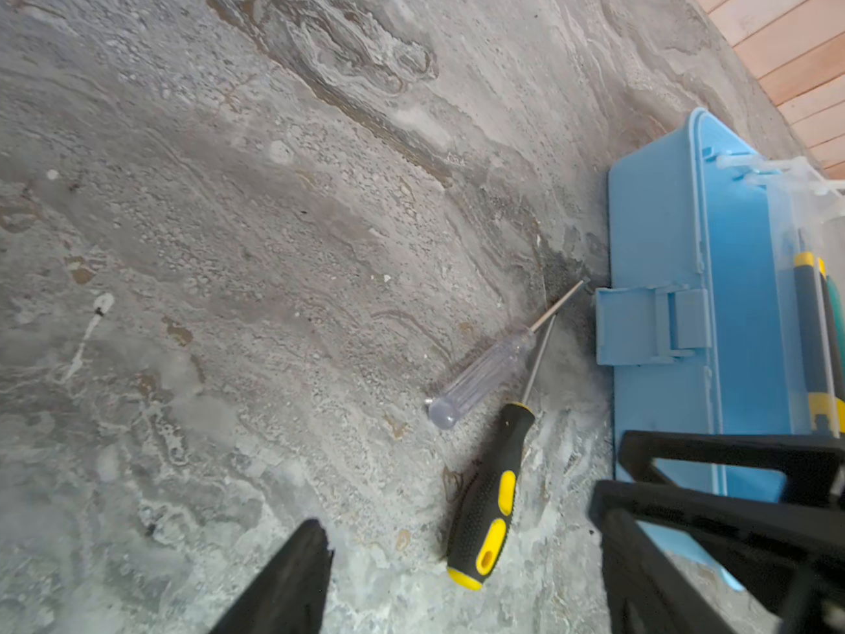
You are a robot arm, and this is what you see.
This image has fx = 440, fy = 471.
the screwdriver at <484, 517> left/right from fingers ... Right 1.1 centimetres.
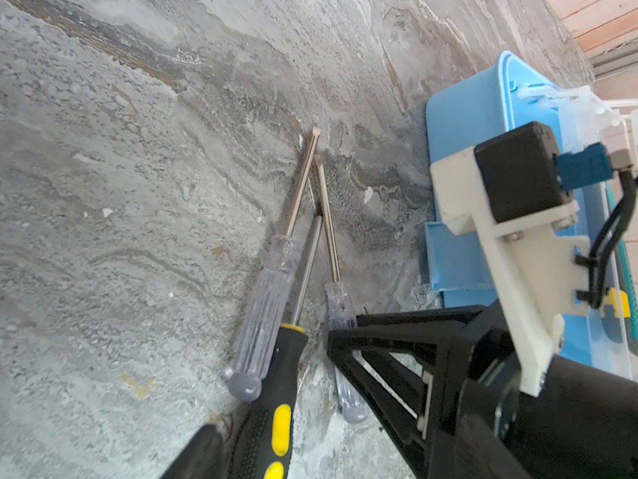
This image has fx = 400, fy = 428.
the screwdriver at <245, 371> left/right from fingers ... Left 4.4 centimetres.
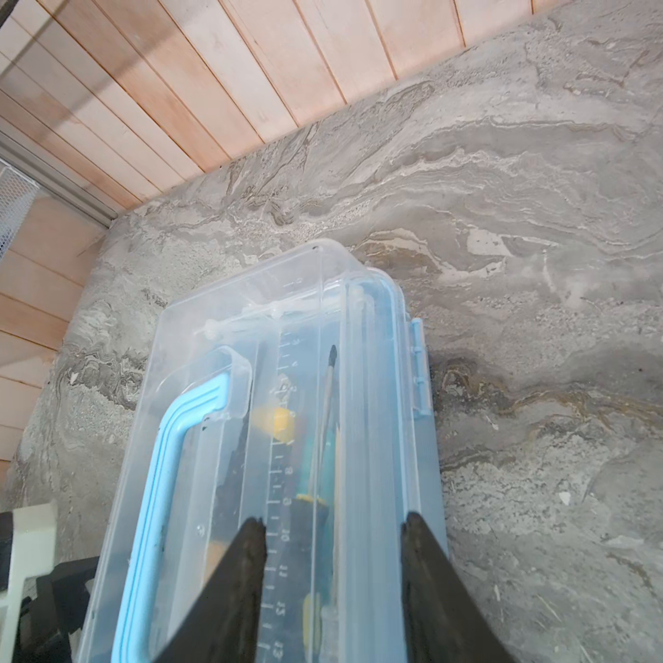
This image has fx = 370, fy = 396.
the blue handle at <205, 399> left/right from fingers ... Left 4.9 centimetres.
